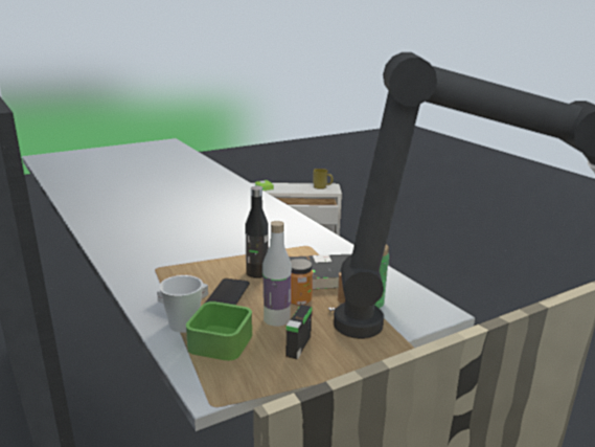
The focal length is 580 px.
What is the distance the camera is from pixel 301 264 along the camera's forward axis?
1.343 metres

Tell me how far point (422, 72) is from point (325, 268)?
596mm

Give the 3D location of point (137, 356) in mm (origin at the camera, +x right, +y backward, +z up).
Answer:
(-746, -2686, -619)

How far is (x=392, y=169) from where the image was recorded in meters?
1.110

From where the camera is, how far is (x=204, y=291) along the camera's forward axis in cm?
137.7

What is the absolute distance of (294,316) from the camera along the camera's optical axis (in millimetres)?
1164

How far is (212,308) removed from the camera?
4.086 feet

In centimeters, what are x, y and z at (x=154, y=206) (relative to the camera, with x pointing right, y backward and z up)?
(-47.7, -194.6, 5.5)

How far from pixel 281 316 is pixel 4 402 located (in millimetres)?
1697

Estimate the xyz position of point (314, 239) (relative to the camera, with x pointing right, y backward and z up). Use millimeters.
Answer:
(49, -1721, -47)

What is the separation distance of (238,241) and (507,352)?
3.023ft

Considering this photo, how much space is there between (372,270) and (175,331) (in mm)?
441

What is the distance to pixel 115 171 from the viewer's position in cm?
230.5

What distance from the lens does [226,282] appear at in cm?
143.9

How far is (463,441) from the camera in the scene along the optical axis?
3.191 feet

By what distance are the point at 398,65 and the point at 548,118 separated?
0.287 metres

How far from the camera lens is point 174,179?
222.1 cm
